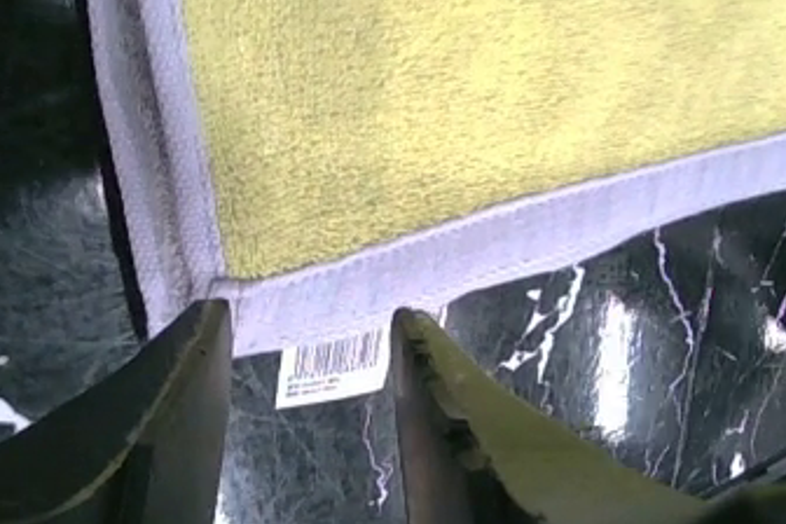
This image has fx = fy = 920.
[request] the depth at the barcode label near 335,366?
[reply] Approximately 22.1 cm
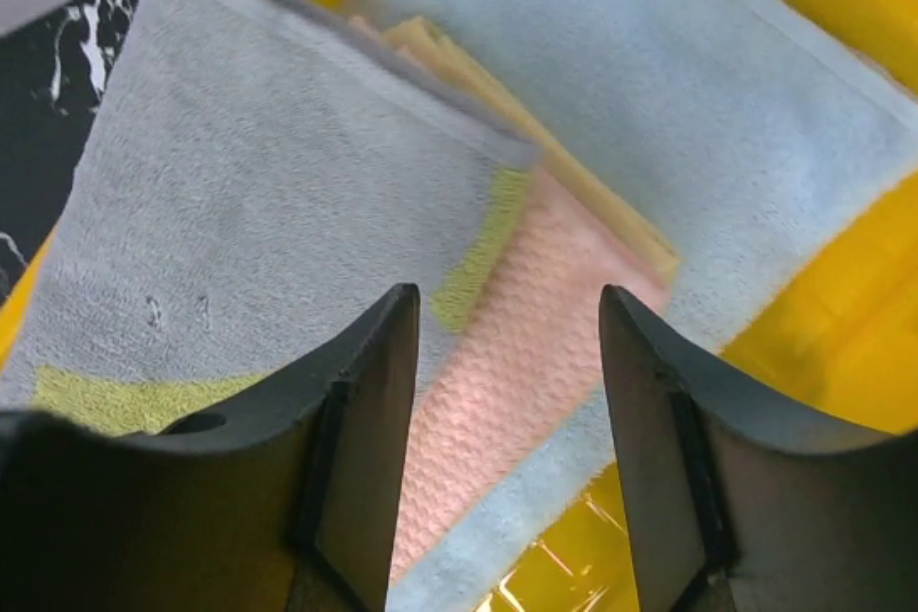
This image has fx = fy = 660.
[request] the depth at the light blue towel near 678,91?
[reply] Approximately 21.0 cm
